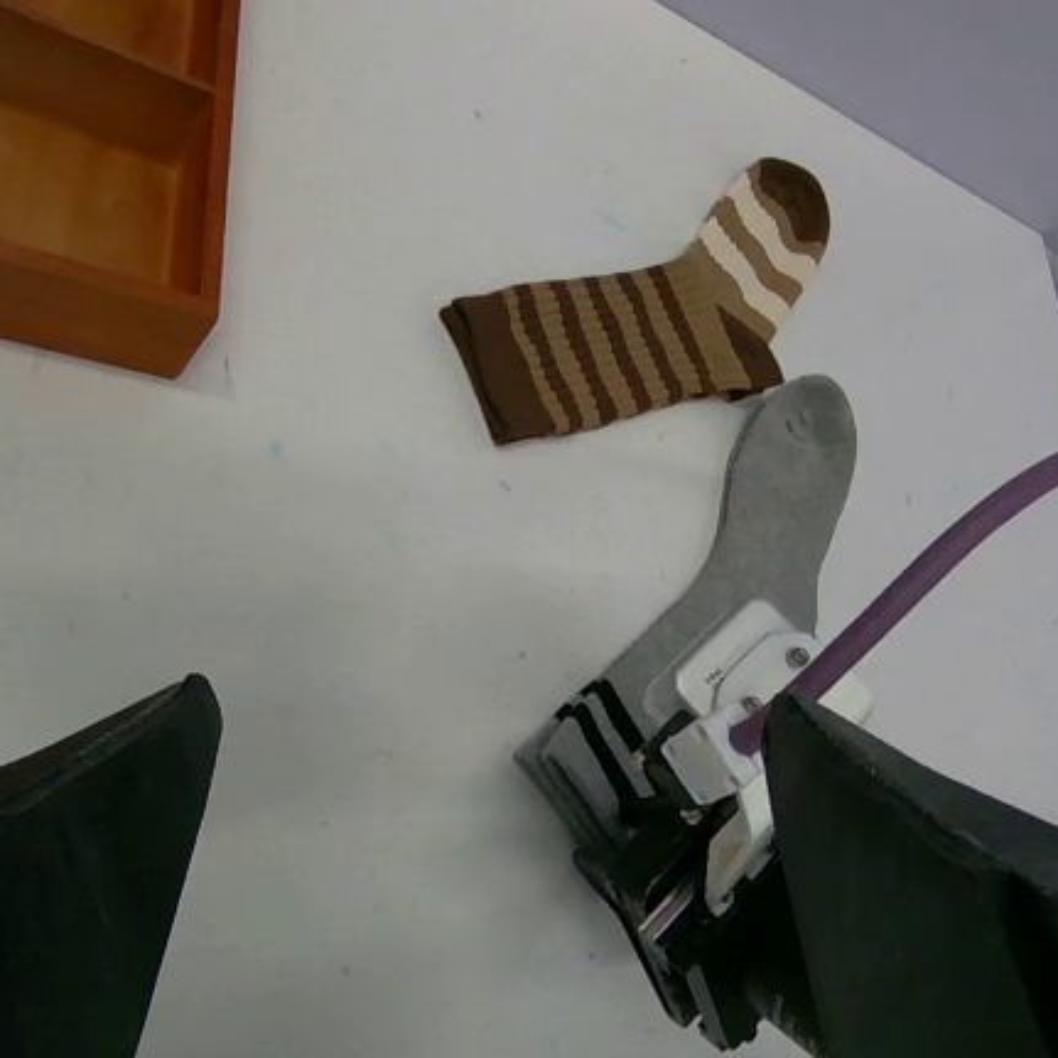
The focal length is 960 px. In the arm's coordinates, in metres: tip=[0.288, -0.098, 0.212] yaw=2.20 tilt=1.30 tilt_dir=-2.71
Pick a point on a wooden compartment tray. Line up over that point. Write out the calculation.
Wooden compartment tray: pixel (3, 170)
Spot straight below the gripper: (140, 823)
Gap right in the image ≈ -0.080 m
Gap up in the image ≈ 0.211 m
Image right, in the arm's axes = (cos(yaw), sin(yaw)) = (cos(2.20), sin(2.20)) = (-0.589, 0.808)
Image up, in the arm's axes = (-sin(yaw), cos(yaw)) = (-0.808, -0.589)
Move = gap right × image right + gap up × image up = -0.080 × (-0.589, 0.808) + 0.211 × (-0.808, -0.589) = (-0.123, -0.189) m
New position = tip + move = (0.288, -0.098) + (-0.123, -0.189) = (0.165, -0.287) m
Length of the move = √((-0.123)² + (-0.189)²) = 0.225 m
Lined up already (within 0.02 m)? 0.225 ≥ 0.02, so no
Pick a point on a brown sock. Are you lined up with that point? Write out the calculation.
Brown sock: pixel (583, 354)
Spot straight below the gripper: (140, 823)
Gap right in the image ≈ 0.168 m
Gap up in the image ≈ 0.234 m
Image right, in the arm's axes = (cos(yaw), sin(yaw)) = (cos(2.20), sin(2.20)) = (-0.589, 0.808)
Image up, in the arm's axes = (-sin(yaw), cos(yaw)) = (-0.808, -0.589)
Move = gap right × image right + gap up × image up = 0.168 × (-0.589, 0.808) + 0.234 × (-0.808, -0.589) = (-0.288, -0.002) m
New position = tip + move = (0.288, -0.098) + (-0.288, -0.002) = (0.000, -0.100) m
Length of the move = √((-0.288)² + (-0.002)²) = 0.288 m
Lined up (within 0.02 m)? 0.288 ≥ 0.02, so no
